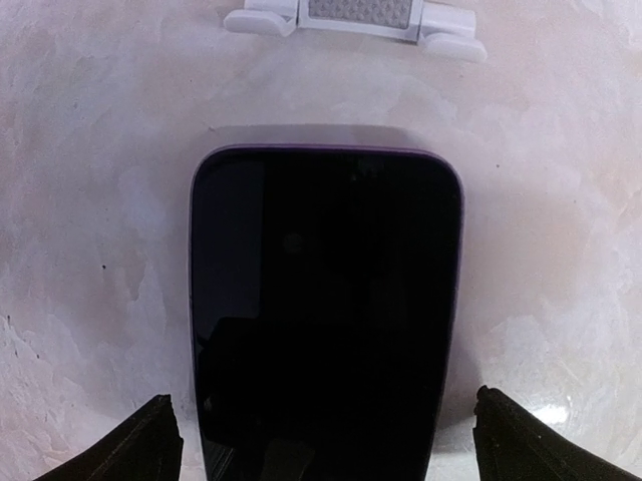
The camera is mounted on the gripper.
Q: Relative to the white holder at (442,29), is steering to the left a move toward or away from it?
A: away from
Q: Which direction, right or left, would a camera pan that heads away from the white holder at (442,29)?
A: left
